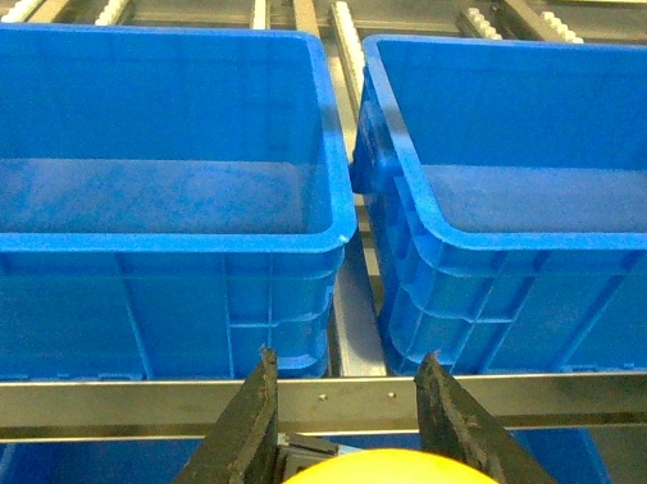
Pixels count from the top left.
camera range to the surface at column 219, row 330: 0.349 m
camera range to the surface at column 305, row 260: 0.308 m
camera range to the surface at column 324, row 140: 0.394 m
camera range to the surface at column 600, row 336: 0.391 m
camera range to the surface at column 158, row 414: 0.405 m
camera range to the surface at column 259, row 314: 0.344 m
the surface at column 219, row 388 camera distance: 0.388 m
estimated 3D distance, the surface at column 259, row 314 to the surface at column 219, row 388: 0.086 m
